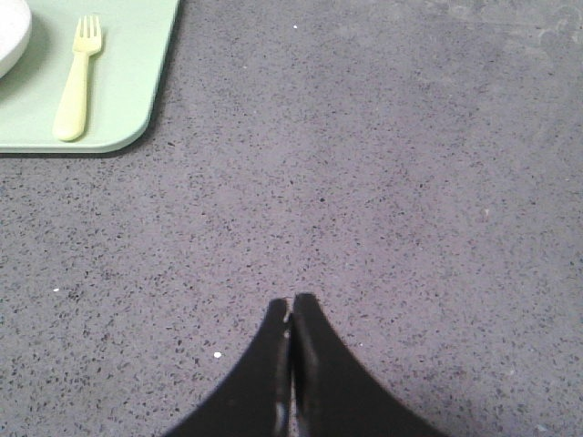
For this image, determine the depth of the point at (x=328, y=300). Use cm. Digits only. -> 26.5
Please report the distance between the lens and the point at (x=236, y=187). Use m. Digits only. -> 0.318
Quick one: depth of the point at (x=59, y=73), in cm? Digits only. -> 39.3
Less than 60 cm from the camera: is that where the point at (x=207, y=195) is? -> yes
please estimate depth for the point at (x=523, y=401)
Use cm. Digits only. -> 23.2
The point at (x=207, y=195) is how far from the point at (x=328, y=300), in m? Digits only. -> 0.113
